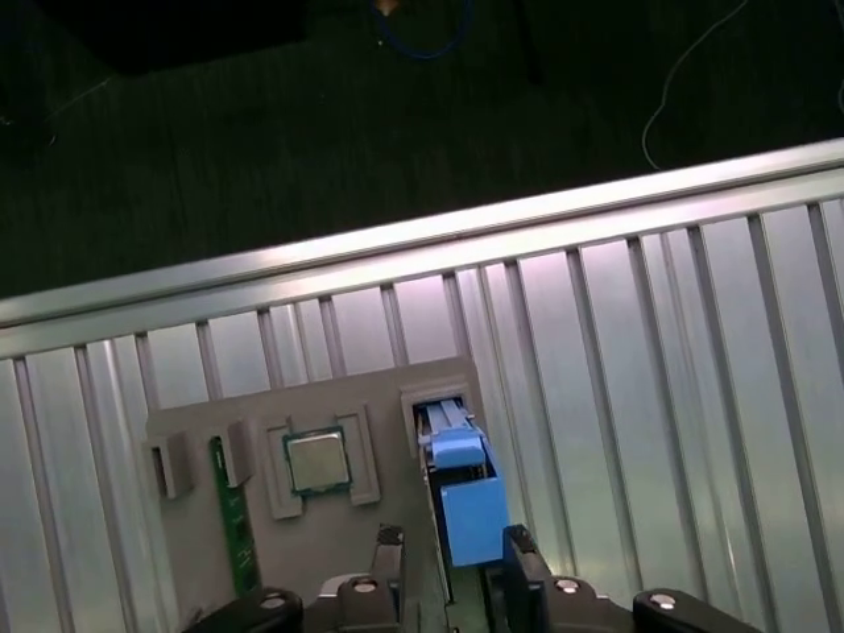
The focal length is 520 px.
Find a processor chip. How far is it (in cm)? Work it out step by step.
Pixel: (318, 462)
Opposite edges: (312, 432), (321, 492)
Apparent size = √((321 - 312)² + (492 - 432)²) = 61 px
Physical size ≈ 3.6 cm
Distance = focal length · physical size / apparent size = 520 · 3.6 / 61 = 30.7 cm
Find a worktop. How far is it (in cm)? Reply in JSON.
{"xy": [633, 397], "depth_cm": 32.8}
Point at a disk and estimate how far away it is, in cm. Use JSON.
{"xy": [475, 522], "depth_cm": 16.9}
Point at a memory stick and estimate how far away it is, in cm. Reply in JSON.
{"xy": [240, 529], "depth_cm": 30.5}
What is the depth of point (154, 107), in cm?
113.0
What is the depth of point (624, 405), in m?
0.328
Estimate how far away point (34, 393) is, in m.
0.323
